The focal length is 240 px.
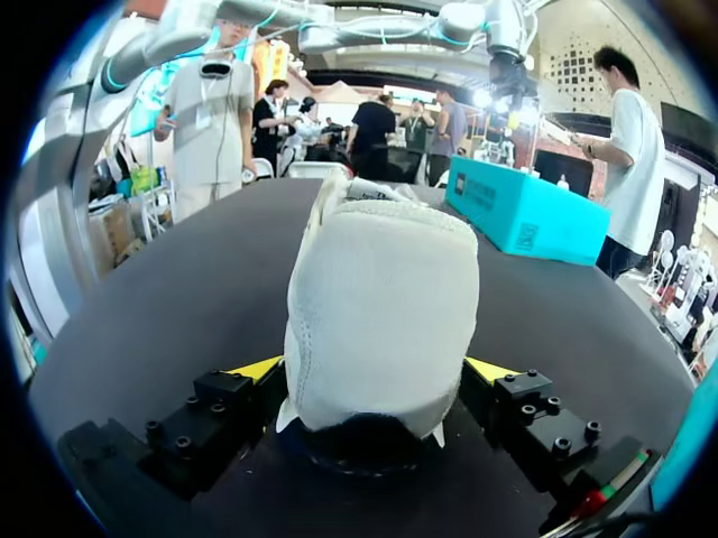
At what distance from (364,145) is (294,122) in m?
1.402

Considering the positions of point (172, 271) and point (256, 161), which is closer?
point (172, 271)

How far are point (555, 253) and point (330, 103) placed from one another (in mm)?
5826

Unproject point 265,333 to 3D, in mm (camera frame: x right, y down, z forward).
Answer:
(-87, 46, 170)

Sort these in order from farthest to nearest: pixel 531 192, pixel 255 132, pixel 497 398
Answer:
pixel 255 132, pixel 531 192, pixel 497 398

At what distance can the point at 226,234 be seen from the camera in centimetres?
32.7

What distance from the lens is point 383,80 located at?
470.4cm

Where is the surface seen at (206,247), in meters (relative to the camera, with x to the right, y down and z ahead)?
(-0.250, -0.042, 0.286)

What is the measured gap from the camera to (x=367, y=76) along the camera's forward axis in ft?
15.289

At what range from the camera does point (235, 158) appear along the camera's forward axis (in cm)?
90.0

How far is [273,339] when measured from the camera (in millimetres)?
166

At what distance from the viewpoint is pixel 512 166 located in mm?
3413

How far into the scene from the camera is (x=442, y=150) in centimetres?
232.5

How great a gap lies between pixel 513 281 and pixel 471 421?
8.53 inches

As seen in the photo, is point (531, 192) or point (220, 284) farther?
point (531, 192)

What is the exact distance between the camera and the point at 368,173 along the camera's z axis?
5.736 feet

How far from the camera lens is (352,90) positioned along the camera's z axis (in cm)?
458.3

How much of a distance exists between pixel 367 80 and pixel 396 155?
17.154ft

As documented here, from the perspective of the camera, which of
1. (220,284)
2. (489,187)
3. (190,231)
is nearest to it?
(220,284)

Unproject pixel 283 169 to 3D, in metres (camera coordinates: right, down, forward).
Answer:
(-1.261, -1.462, 2.858)

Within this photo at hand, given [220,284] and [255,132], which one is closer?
[220,284]

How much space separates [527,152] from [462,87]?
2.384m

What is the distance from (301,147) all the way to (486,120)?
4.311m
